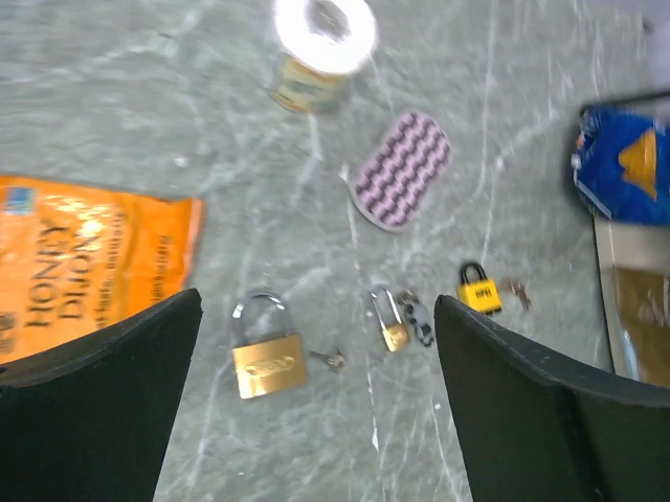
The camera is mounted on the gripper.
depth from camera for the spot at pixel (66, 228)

around 34.6 centimetres

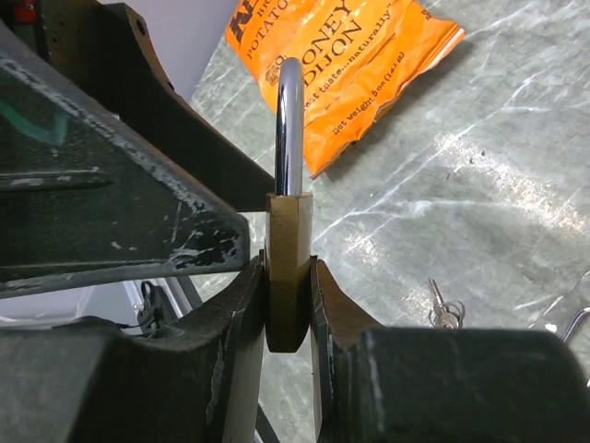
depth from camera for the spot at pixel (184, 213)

around 8.3 centimetres

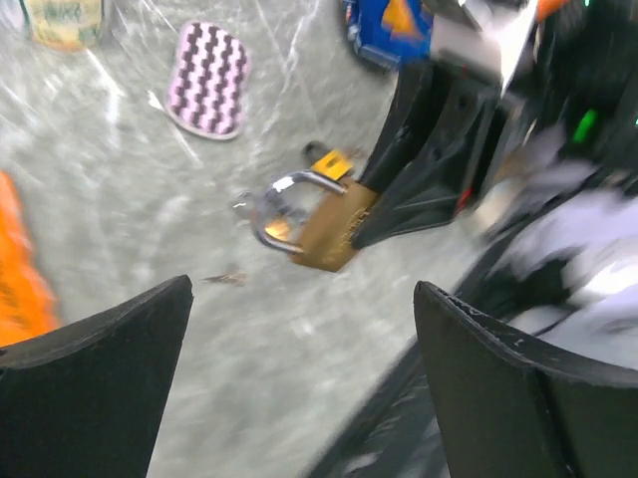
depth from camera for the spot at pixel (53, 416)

around 7.3 centimetres

